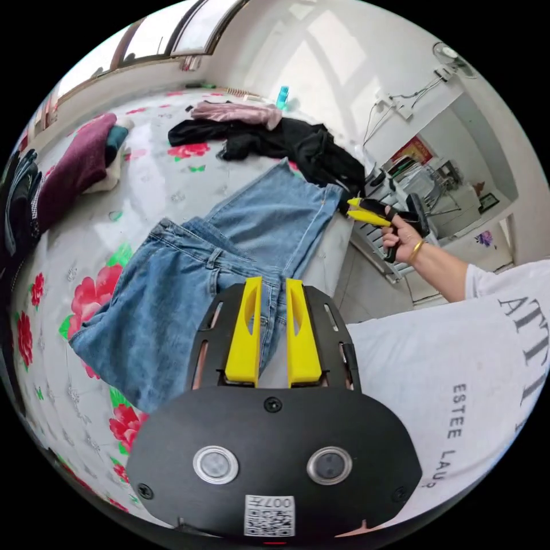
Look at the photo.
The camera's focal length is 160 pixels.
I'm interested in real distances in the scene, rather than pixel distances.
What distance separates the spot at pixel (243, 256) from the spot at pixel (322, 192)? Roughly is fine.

~35 centimeters

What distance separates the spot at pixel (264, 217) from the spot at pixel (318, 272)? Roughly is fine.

~17 centimeters

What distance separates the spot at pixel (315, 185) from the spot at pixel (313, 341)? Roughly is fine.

~52 centimeters

